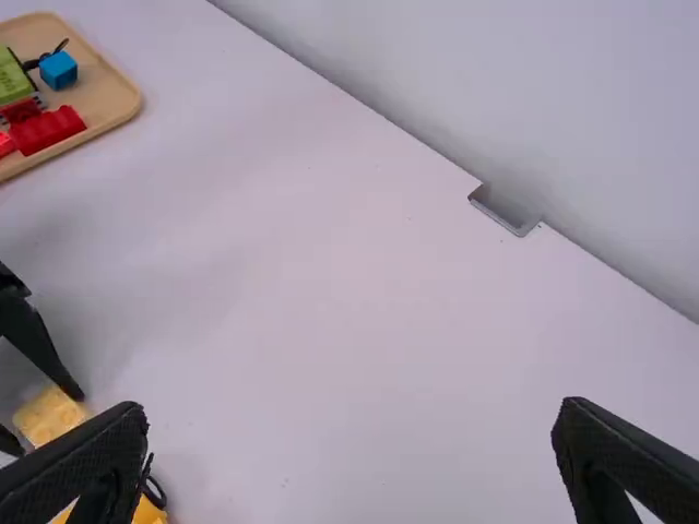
Operator: Before the grasp: does the blue block @ (57, 68) fit within a 1 inch grip aperture?
Robot: No.
